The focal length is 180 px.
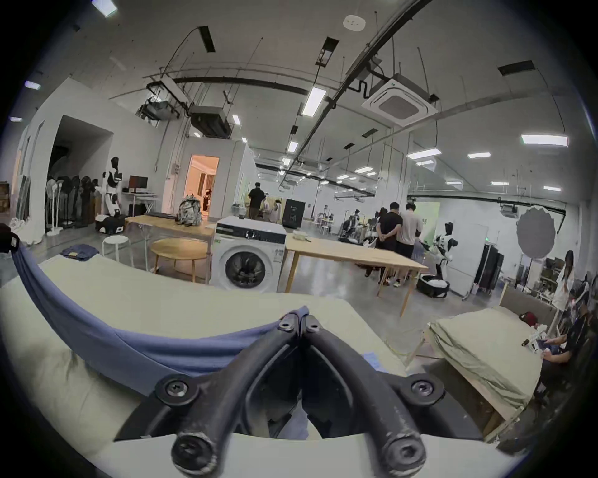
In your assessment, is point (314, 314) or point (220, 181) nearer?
point (314, 314)

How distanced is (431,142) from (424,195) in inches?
162.97

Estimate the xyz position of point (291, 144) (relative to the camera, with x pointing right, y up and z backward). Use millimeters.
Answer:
(-298, 3749, -6391)

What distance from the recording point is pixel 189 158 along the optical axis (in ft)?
17.26

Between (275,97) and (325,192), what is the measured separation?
16.153ft

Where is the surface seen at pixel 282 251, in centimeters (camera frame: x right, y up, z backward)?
(-13.7, -10.4, -145.6)

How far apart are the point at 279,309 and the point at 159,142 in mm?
6776

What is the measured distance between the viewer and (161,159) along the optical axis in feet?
14.37

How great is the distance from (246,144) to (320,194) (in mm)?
4220

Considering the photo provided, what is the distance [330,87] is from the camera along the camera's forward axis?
3.02m

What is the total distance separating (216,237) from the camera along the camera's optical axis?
1.33 metres

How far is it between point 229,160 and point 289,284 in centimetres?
567.9

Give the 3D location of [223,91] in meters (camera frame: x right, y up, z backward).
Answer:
(-2.951, 5.819, -4.936)

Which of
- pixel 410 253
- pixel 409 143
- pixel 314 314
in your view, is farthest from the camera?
pixel 409 143

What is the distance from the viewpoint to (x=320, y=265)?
3.87 m

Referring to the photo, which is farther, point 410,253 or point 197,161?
point 197,161

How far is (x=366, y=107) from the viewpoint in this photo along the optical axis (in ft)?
8.48

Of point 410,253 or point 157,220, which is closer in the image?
point 157,220

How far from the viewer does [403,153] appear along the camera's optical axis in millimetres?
5696

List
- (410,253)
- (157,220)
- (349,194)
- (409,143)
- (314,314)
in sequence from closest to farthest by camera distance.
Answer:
(314,314), (157,220), (410,253), (409,143), (349,194)

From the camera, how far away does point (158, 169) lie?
4.42 metres

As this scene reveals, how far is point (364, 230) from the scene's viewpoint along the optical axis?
21.200 ft

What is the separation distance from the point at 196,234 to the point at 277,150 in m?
8.75
